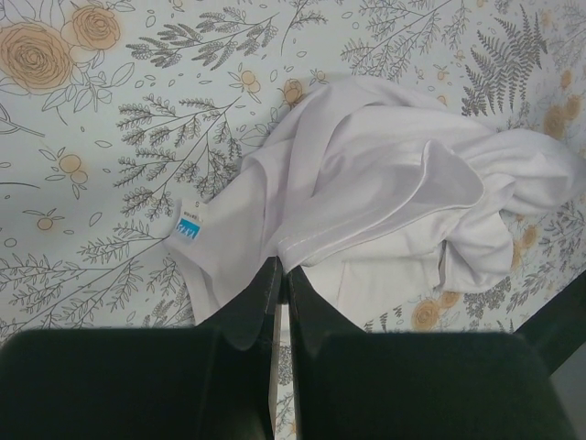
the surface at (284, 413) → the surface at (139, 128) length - 27.5 centimeters
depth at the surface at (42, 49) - 21.7 centimeters
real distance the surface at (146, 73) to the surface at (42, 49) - 6.0 centimeters
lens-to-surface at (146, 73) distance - 24.3 centimeters
